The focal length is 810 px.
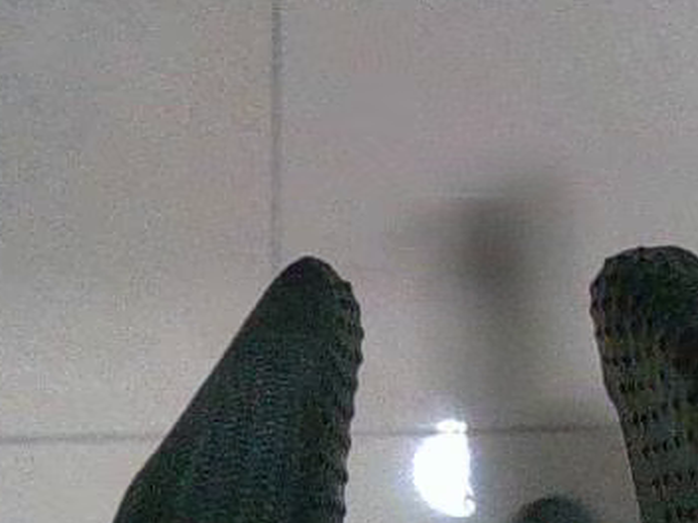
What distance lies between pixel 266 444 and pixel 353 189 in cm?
58.2

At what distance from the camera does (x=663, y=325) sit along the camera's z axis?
8.1 centimetres

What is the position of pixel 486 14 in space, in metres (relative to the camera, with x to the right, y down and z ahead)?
(0.114, -0.204, 0.644)

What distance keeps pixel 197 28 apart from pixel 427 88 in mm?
202

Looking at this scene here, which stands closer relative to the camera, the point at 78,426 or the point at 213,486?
the point at 213,486

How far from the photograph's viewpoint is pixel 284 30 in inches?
26.31

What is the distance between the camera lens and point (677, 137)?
1.988 ft

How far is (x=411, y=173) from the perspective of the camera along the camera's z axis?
25.07 inches

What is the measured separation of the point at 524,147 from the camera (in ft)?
2.048

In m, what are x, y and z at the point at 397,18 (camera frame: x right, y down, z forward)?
(0.041, -0.202, 0.655)

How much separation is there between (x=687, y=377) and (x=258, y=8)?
0.650 metres

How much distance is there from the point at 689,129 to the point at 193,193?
40.1 cm

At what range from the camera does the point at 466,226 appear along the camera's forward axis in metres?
0.622

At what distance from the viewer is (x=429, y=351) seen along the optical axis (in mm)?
616

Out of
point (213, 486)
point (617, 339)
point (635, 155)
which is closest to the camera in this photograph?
point (213, 486)

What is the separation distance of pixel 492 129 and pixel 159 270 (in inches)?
11.46

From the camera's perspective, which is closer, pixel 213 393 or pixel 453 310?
pixel 213 393

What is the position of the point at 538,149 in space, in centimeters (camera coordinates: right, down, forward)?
(15.0, -9.0, 62.2)

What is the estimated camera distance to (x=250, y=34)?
2.207 feet

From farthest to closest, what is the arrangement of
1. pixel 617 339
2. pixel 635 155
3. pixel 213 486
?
pixel 635 155, pixel 617 339, pixel 213 486

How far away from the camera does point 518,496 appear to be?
1.947 feet

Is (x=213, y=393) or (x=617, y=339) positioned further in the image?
(x=617, y=339)

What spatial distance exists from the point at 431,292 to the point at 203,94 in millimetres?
251
